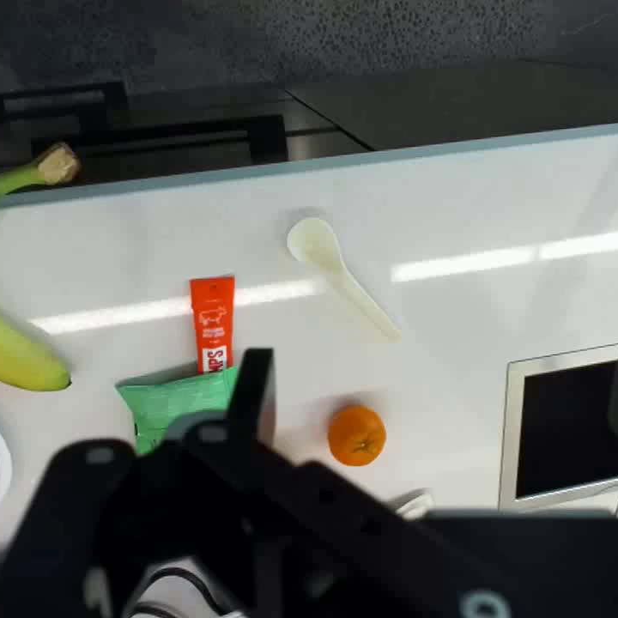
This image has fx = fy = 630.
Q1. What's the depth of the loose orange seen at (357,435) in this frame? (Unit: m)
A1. From the viewpoint of this photo, the loose orange seen at (357,435) is 0.558 metres away.

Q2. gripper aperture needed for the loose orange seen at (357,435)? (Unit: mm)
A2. The estimated width of the loose orange seen at (357,435) is 53 millimetres.

